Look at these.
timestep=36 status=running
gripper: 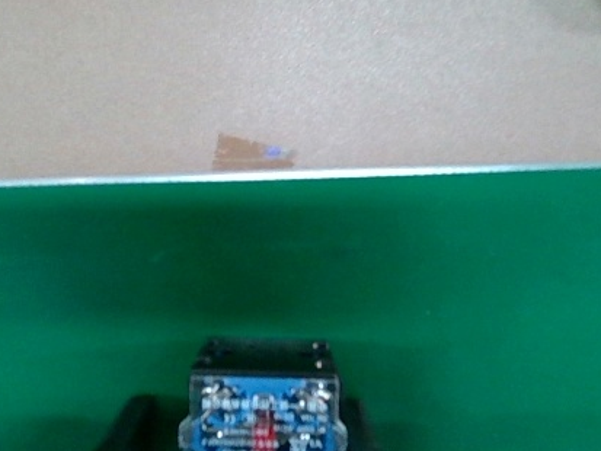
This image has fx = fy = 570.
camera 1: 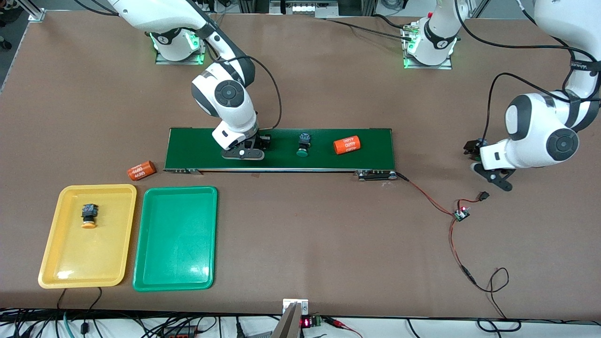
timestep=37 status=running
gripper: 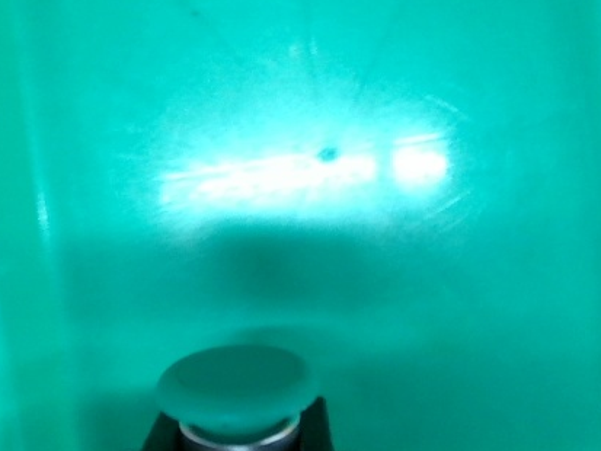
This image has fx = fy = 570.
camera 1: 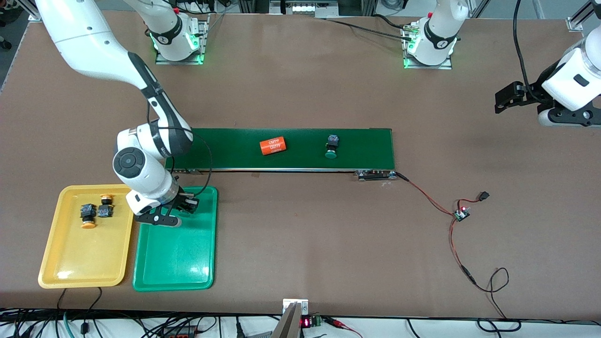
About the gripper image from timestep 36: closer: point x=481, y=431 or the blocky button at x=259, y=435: blocky button at x=259, y=435
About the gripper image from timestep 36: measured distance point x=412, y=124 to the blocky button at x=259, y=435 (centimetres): 13.1
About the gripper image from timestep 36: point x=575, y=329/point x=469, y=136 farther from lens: point x=469, y=136
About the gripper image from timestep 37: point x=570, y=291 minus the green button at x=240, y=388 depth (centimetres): 6.6
